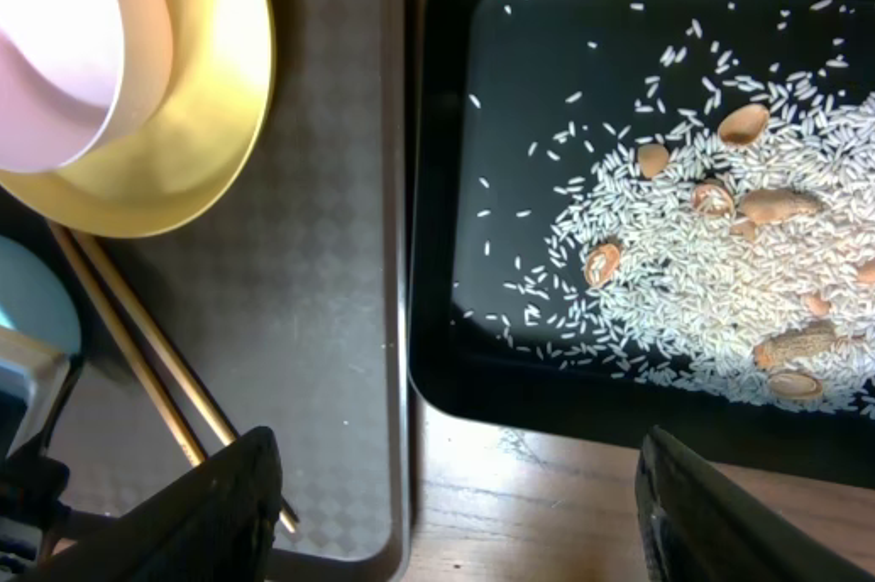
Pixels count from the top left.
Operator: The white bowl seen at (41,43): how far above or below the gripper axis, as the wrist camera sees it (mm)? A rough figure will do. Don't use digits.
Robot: Sixty-four millimetres up
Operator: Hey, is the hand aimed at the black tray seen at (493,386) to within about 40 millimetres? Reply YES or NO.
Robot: NO
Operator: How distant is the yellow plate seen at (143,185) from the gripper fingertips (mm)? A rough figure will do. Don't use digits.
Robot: Two hundred fifty-two millimetres
